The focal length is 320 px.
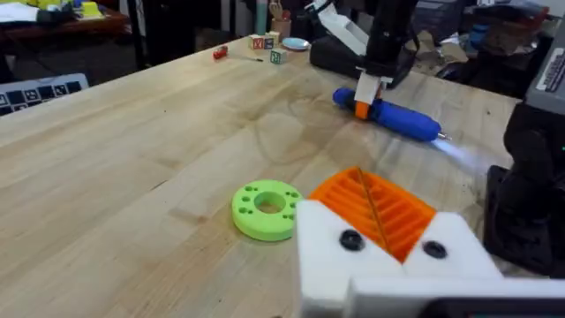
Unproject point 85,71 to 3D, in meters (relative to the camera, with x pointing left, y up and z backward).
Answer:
(1.583, 0.740, -2.611)

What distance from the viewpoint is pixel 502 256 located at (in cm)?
37.1

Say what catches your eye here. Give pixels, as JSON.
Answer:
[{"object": "white holder blocks", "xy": [387, 256]}]

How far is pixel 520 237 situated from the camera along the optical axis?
387mm

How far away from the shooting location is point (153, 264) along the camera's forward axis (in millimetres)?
321

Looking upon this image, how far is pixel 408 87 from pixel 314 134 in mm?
370

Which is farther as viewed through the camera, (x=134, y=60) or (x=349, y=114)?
(x=134, y=60)

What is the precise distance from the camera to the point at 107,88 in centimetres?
61.9

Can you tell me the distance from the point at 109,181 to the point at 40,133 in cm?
16.9

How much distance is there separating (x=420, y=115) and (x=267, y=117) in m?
0.28

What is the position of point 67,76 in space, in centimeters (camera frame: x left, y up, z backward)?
(87.6, 35.4, -132.4)

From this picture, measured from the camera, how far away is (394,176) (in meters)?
0.49

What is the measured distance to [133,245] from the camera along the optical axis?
1.105ft

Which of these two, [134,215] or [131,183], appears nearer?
[134,215]

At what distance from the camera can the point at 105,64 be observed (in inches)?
108.20

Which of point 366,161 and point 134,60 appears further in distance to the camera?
point 134,60

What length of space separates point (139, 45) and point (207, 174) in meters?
2.54

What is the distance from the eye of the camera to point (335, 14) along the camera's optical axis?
55.2 centimetres
